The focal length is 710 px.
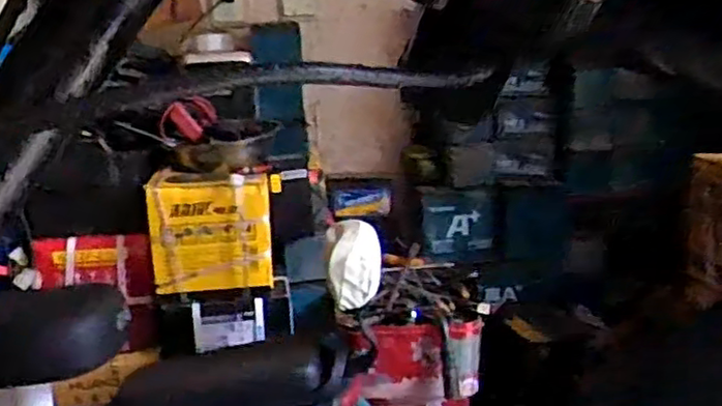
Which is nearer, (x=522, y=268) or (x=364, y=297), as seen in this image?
(x=364, y=297)

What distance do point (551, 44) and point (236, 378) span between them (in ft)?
3.177

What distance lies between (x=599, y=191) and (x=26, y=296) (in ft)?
3.486

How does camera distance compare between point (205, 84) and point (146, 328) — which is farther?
point (205, 84)

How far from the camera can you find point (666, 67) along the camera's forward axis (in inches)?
52.28

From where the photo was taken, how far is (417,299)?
1.306 metres

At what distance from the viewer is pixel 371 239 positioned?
963 millimetres

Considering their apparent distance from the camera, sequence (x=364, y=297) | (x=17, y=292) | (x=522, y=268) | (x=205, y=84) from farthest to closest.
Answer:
1. (x=522, y=268)
2. (x=205, y=84)
3. (x=17, y=292)
4. (x=364, y=297)

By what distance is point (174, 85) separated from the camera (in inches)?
54.05

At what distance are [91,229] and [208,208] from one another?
0.694ft

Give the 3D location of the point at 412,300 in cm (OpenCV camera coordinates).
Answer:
(9.4, 18.0, 130.5)

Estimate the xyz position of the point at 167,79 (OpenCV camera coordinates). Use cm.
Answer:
(-37.8, -24.1, 137.9)

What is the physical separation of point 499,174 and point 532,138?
122 millimetres

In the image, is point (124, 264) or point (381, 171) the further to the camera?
point (381, 171)

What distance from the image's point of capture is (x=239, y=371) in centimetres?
100.8

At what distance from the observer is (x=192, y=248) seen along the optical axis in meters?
1.160

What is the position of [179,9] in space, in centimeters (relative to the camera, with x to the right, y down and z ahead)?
(-39.6, -42.0, 154.4)

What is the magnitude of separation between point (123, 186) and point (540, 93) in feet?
2.948

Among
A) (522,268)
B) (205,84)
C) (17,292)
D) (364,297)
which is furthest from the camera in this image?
(522,268)

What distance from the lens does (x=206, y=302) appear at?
1185 mm

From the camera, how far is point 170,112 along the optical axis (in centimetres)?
125.9

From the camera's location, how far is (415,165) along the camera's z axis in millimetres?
1637

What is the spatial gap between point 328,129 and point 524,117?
490 mm
